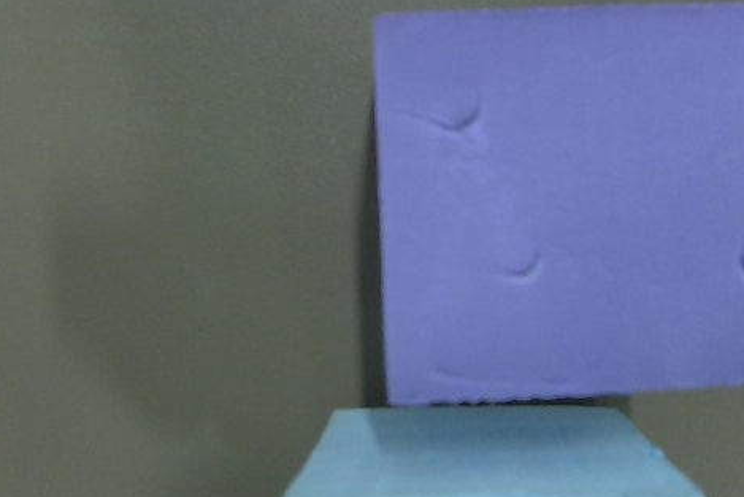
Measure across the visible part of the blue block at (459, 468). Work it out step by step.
Physical span ≈ 5.7 cm
Edge pixels: (302, 468), (676, 468)
Span in pixels = 676 - 302 = 374 px
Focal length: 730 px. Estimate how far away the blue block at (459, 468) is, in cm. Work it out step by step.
Distance from the camera = focal length × physical span / span in pixels = 730 × 5.7 / 374 = 11.1 cm
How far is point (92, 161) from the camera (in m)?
0.160
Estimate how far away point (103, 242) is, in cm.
16.1
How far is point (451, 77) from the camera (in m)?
0.103
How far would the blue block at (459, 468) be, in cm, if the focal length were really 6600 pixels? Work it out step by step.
Distance from the camera = focal length × physical span / span in pixels = 6600 × 5.7 / 374 = 100.6 cm
